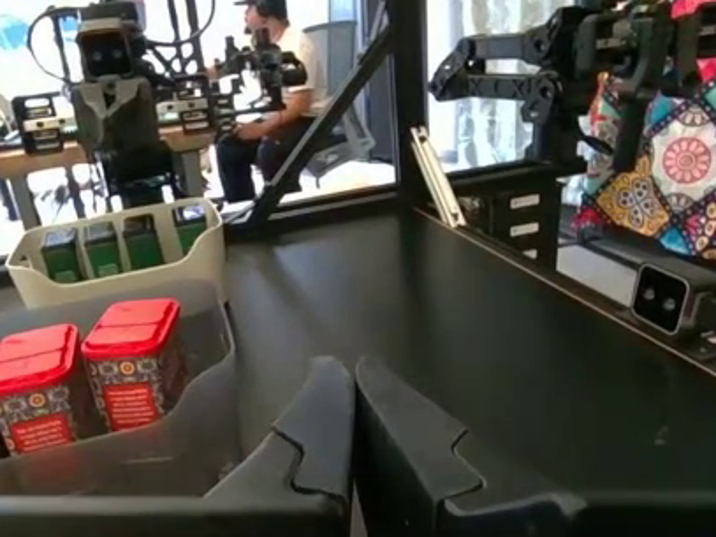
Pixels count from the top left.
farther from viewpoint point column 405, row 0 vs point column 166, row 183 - Point column 405, row 0.
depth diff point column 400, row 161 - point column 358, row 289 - 26.7 centimetres.
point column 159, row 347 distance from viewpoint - 31.6 centimetres.
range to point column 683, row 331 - 41.5 centimetres.
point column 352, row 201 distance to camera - 88.3 centimetres.
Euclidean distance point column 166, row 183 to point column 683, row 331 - 54.8 centimetres.
